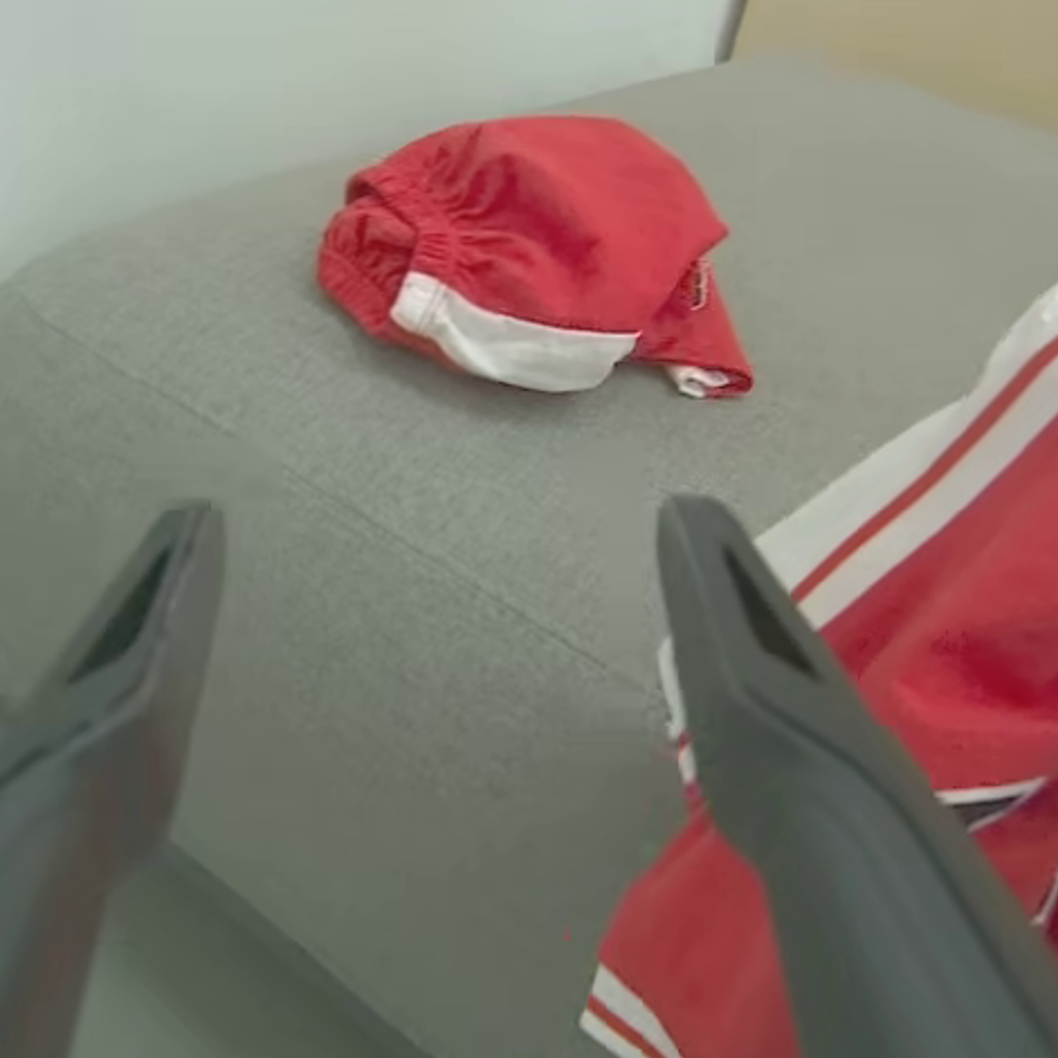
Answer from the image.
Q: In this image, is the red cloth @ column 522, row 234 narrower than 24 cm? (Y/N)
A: Y.
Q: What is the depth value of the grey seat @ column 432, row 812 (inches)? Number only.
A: 17.2
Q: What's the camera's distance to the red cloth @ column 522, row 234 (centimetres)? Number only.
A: 48.6
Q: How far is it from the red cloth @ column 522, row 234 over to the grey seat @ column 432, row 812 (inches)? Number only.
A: 10.0
